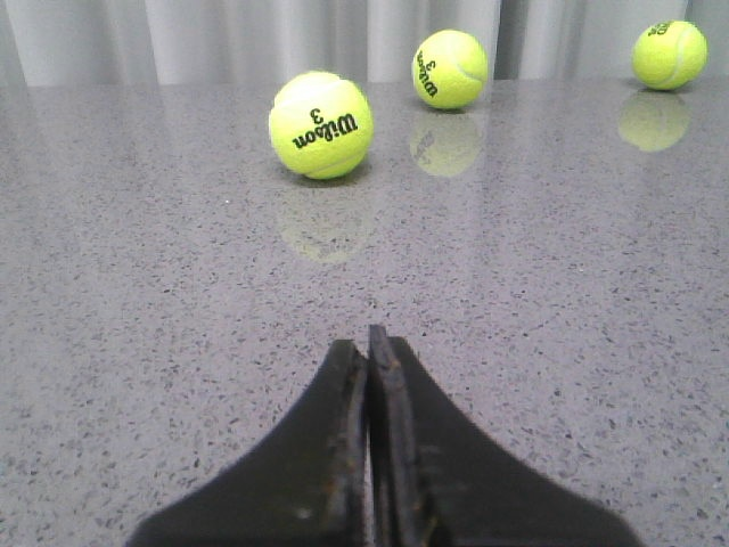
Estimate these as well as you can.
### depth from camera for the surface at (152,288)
262 millimetres.

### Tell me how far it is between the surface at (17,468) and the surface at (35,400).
31 millimetres.

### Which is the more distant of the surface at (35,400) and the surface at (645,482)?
The surface at (35,400).

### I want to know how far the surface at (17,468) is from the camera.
175 millimetres.

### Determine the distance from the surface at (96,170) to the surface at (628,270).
348 millimetres.

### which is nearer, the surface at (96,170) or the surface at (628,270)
The surface at (628,270).

